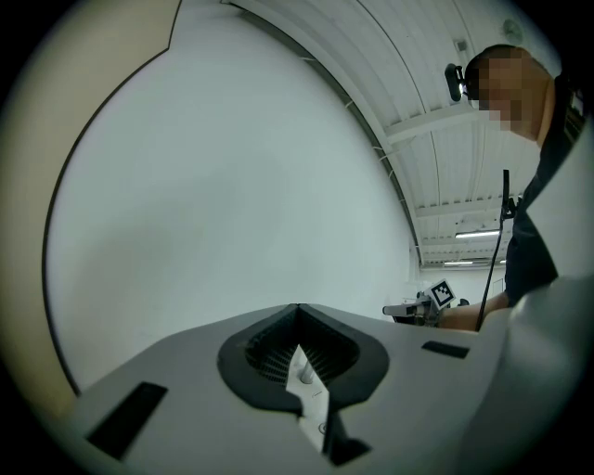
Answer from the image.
Q1. From where this photo was taken, how far away is pixel (271, 278) (centimeters)?
A1. about 41.5 centimetres

Q2. What's the z-distance of pixel (324, 118) from the camera (centimeters)?
A2. about 72.8 centimetres

Q3. Is it more than 300 centimetres from the camera to pixel (400, 170)? (yes/no)
A3. no

Q4. In this picture, how far from the camera is pixel (174, 182) (centimeters)?
A4. about 25.9 centimetres

Q5. Checking: how far is pixel (339, 270) from my camera right now (centimeters)?
A5. about 65.7 centimetres

